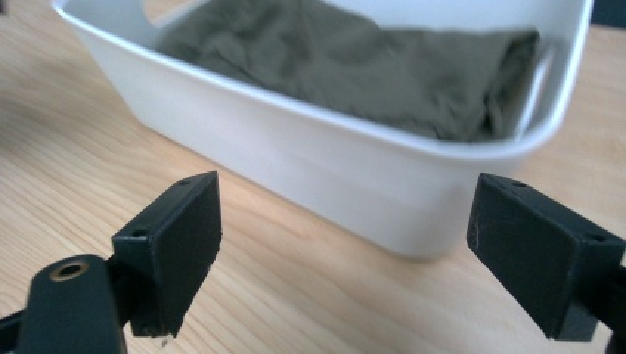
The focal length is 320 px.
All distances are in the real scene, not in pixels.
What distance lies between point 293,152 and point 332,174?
0.022m

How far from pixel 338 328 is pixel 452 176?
94mm

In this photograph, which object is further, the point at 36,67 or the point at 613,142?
the point at 36,67

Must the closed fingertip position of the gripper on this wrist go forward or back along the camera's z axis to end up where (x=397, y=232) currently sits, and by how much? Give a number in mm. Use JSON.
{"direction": "forward", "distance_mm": 44}

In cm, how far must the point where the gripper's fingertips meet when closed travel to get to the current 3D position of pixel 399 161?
2.5

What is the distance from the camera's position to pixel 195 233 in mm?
79

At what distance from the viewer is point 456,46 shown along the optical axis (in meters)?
0.212

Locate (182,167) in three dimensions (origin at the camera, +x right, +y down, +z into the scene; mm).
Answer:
(-93, -7, 229)

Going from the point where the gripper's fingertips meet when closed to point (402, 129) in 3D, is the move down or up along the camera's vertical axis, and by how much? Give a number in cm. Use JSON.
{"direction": "up", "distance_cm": 3.3}

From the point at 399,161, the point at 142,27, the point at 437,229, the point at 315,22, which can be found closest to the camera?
the point at 399,161

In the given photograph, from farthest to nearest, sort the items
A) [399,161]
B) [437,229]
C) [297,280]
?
[297,280] → [437,229] → [399,161]

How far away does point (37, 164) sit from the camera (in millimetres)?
239

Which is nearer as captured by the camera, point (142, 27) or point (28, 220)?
point (28, 220)

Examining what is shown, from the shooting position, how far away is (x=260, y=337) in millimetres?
157

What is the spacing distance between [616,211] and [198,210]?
0.763 feet

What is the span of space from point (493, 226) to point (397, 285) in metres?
0.095

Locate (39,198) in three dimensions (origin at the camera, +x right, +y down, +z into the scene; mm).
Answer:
(-188, 15, 219)

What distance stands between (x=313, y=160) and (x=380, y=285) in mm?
77

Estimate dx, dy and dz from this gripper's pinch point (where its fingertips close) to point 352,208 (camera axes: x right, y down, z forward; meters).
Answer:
(0.011, 0.009, 0.048)

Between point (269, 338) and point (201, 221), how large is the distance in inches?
3.97

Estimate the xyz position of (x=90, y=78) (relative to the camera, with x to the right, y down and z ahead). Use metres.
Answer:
(-0.216, -0.096, 0.311)

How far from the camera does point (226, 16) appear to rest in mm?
265

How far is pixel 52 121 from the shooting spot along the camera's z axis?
0.892 feet

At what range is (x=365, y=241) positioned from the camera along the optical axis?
0.607 feet

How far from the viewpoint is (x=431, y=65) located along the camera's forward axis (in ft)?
0.738

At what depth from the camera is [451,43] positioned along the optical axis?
22.1 centimetres
